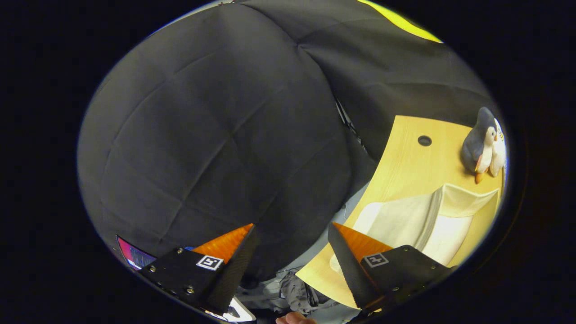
Prompt: Estimate how far the surface at (325, 146) lies from the surface at (328, 165) in the physical scene. Use centimeters.
Response: 13.0

Prompt: Find the distance between the surface at (360, 146) and the camera. Use centimeters.
Response: 91.2

Prompt: is the surface at (325, 146) closer than 44cm to the camera
Response: No

Prompt: How long would a straight line from the surface at (360, 146) to the surface at (316, 182) be (centimeters)?
Response: 44.0

Prompt: between the surface at (236, 137) and the surface at (316, 182) which is further from camera
Response: surface at (316, 182)

Prompt: How much distance separates the camera from the surface at (332, 92) (centimeters)?
Response: 71.7

Prompt: What distance separates the surface at (326, 101) from the camera (centimeters)?
Response: 65.8

